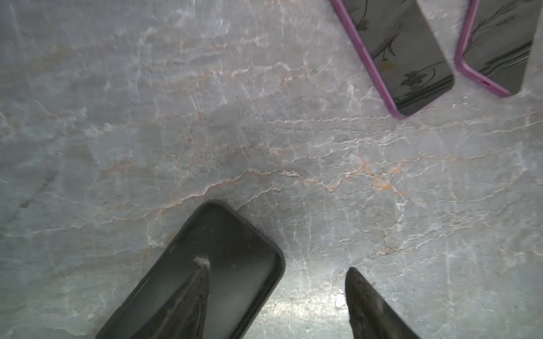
Prompt: Check whether the end effector's approach axis comes within 1.6 cm of the empty black case at <223, 234>. True or false?
Response: False.

Prompt: how much further does the gripper need to advance to be level with the empty black case at <223, 234>
Measure in cm.
Response: Around 4.0 cm forward.

